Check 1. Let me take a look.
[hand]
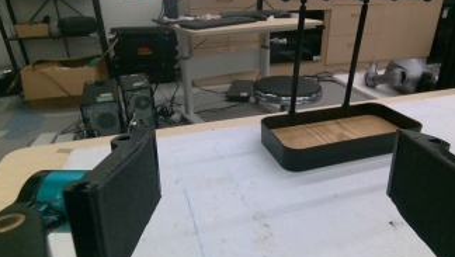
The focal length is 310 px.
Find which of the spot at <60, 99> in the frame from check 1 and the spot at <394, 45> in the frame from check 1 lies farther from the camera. The spot at <394, 45> in the frame from check 1.
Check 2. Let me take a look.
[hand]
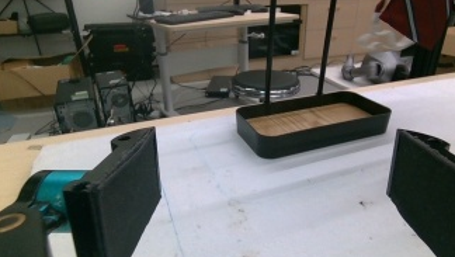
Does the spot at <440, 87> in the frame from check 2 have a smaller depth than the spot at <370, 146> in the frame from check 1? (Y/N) N.
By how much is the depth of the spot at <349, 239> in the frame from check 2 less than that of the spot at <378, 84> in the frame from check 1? 2.19 meters.
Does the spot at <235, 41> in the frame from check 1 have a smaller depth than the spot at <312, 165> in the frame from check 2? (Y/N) N.
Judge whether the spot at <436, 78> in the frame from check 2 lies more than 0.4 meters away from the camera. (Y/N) Y.
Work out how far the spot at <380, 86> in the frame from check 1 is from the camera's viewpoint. 2.44 meters.
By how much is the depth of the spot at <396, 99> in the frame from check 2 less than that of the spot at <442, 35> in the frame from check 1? 2.46 meters.
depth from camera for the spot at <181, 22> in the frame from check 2 1.45 meters.
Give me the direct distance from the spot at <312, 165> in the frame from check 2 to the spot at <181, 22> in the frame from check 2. 1.27 meters.
